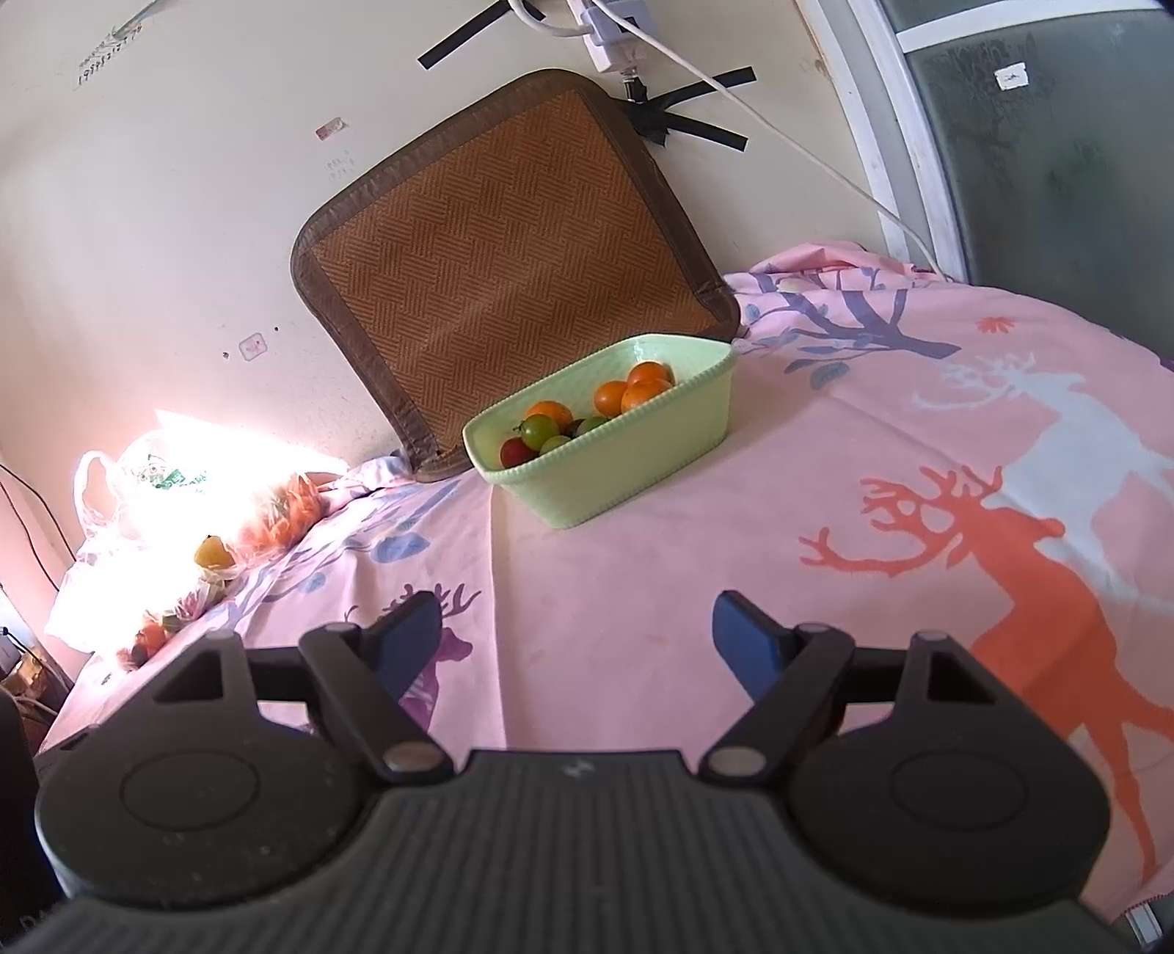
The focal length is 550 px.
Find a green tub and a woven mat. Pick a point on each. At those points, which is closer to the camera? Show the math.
Green tub: pixel (624, 478), depth ≈ 31.0 cm
Woven mat: pixel (507, 272), depth ≈ 52.3 cm
Depths: 31.0 < 52.3
Closer: green tub
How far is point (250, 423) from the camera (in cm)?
57.0
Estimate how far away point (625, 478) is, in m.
0.31
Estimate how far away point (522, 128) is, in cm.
46.3
